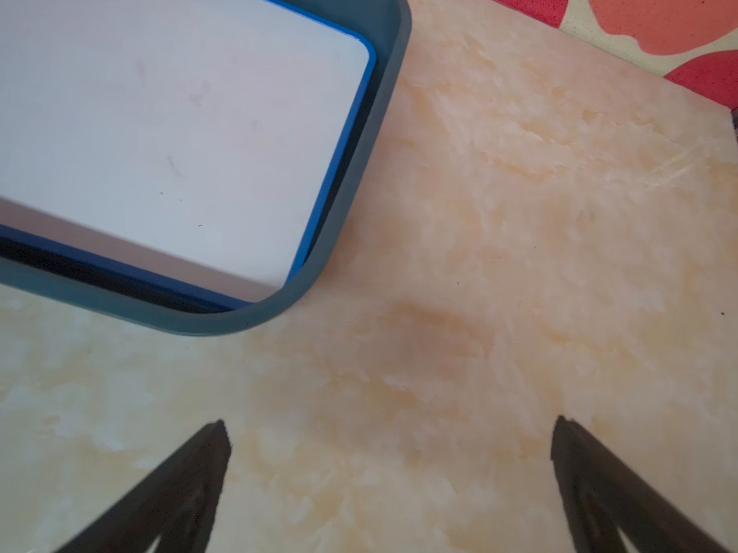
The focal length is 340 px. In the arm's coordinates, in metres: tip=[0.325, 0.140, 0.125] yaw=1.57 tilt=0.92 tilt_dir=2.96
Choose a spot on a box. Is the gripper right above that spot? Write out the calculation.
Box: pixel (372, 129)
Going straight down, the gripper lands at: (340, 436)
Error right in the image ≈ 0.000 m
Error up in the image ≈ 0.141 m
Image right, in the arm's axes = (cos(yaw), sin(yaw)) = (cos(1.57), sin(1.57)) = (0.001, 1.000)
Image up, in the arm's axes = (-sin(yaw), cos(yaw)) = (-1.000, 0.001)
Move = error right × image right + error up × image up = 0.000 × (0.001, 1.000) + 0.141 × (-1.000, 0.001) = (-0.141, 0.000) m
Goal = tip + move = (0.325, 0.140) + (-0.141, 0.000) = (0.184, 0.140) m
Length of the move = √((-0.141)² + 0.000²) = 0.141 m
Lined up (within 0.02 m)? 0.141 ≥ 0.02, so no
